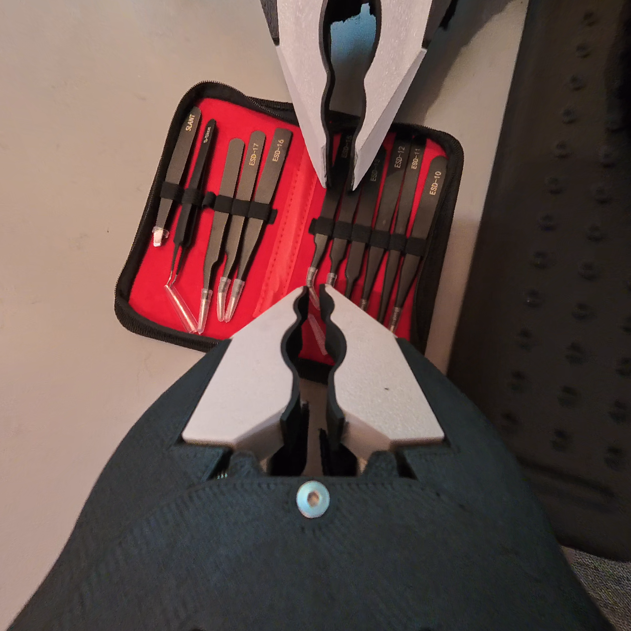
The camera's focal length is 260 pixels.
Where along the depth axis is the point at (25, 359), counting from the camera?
It's roughly 0.168 metres from the lens.
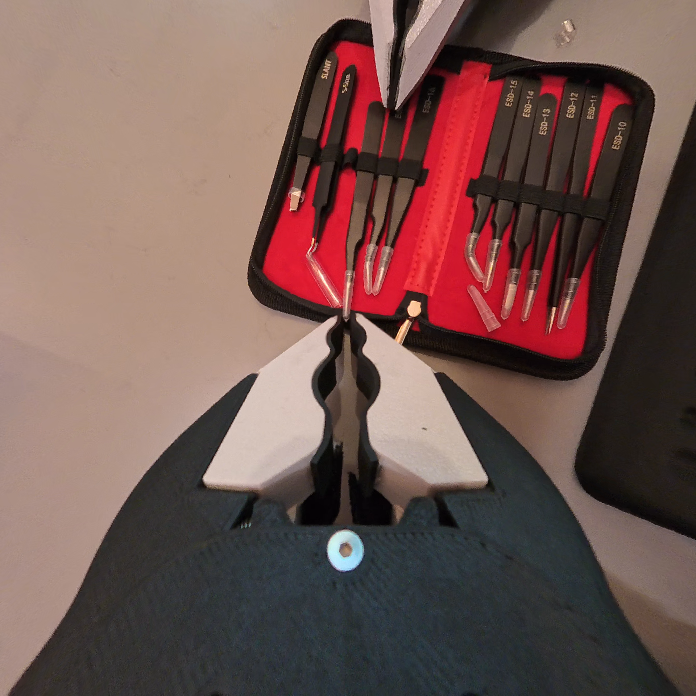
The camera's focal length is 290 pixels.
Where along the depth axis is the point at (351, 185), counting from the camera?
It's roughly 0.163 metres from the lens.
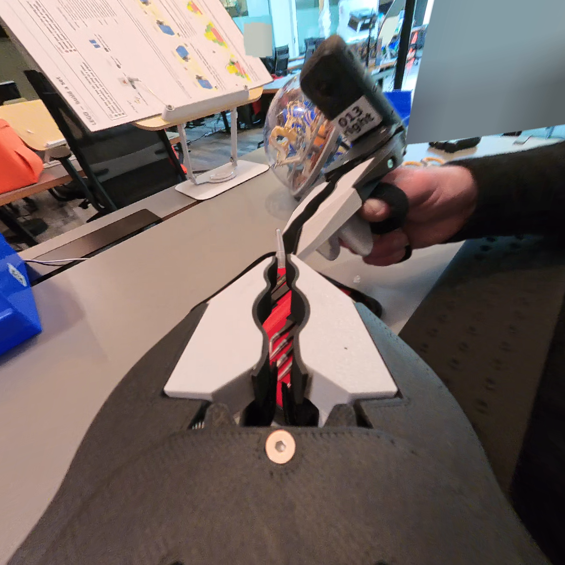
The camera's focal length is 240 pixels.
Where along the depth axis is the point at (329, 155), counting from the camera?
It's roughly 0.383 metres from the lens.
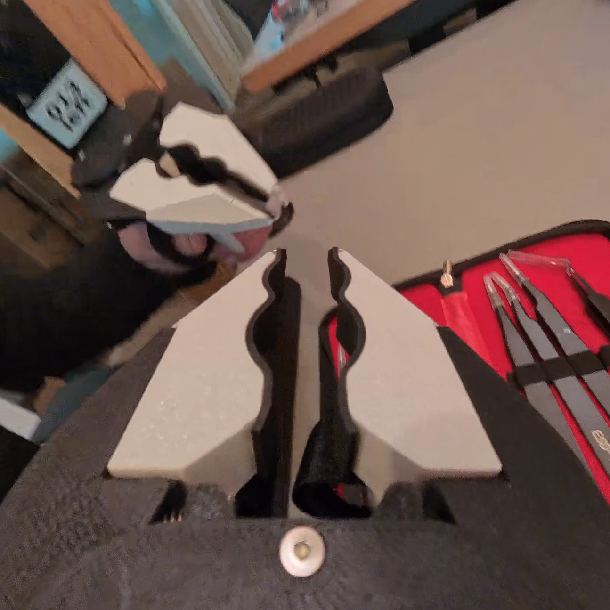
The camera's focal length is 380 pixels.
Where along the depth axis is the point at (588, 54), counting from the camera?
It's roughly 0.324 metres from the lens.
